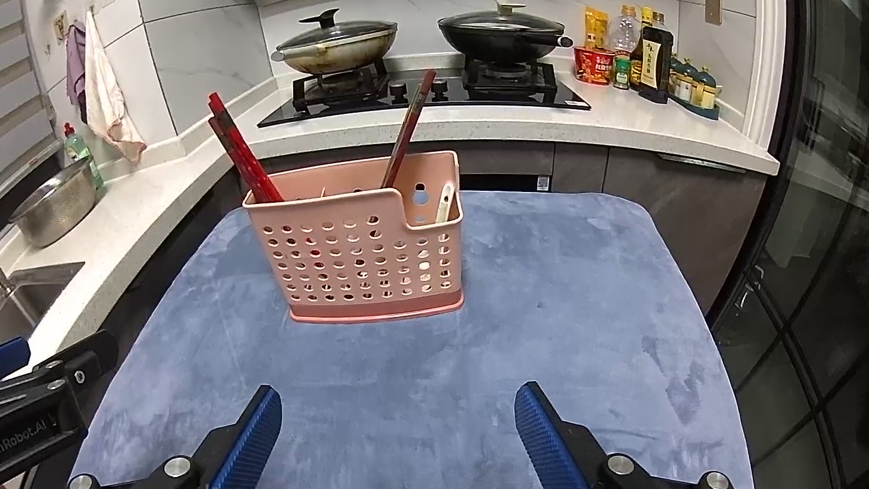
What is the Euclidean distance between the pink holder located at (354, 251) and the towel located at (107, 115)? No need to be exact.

They're about 761 millimeters apart.

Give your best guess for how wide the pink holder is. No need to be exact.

About 177 millimeters.

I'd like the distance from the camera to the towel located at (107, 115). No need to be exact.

571 millimeters, roughly.

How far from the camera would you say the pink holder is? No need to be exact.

Depth: 321 millimeters.

